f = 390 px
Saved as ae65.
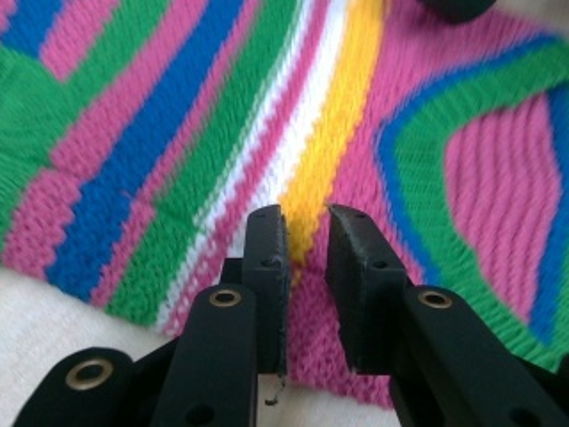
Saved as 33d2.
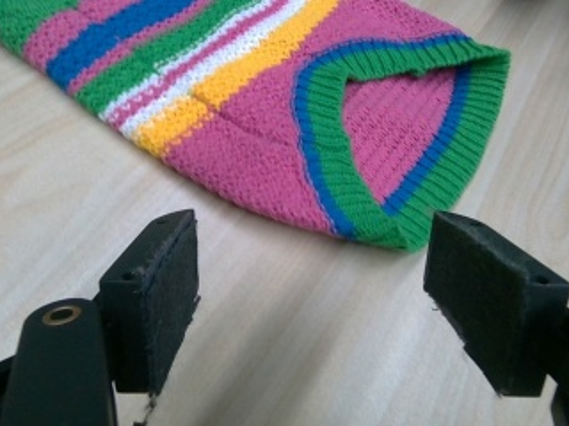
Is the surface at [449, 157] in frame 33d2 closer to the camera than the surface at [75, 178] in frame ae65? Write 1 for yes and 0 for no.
0

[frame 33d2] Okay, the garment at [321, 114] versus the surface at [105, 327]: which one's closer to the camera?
surface at [105, 327]

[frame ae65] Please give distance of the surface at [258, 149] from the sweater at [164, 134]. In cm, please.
3

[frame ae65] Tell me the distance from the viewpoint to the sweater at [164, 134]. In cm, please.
12

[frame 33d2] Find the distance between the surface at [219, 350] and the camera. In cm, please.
12

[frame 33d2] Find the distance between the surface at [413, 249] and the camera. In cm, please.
15

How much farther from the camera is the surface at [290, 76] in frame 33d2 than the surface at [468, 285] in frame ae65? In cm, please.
5

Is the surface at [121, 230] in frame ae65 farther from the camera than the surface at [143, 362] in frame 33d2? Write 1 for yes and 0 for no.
1

